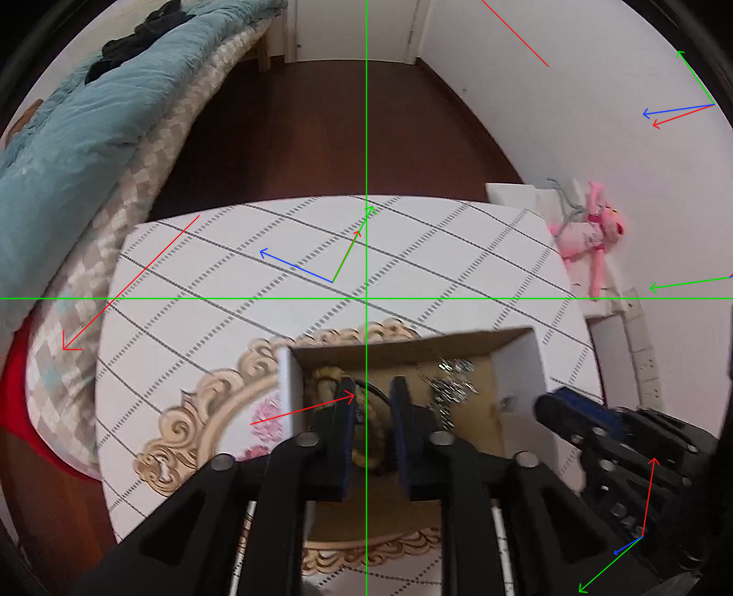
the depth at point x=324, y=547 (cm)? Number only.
17
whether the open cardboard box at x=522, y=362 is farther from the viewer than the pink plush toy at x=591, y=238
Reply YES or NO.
NO
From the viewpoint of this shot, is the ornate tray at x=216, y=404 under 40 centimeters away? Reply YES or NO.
YES
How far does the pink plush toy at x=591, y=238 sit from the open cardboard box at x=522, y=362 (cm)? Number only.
64
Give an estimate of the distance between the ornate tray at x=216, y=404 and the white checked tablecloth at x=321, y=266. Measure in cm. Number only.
16
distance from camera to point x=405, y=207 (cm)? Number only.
30
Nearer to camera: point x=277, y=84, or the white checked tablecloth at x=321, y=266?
white checked tablecloth at x=321, y=266
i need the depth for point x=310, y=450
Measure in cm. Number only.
7
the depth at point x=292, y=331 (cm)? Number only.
23
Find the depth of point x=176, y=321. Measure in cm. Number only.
22
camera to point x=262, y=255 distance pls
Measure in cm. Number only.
25
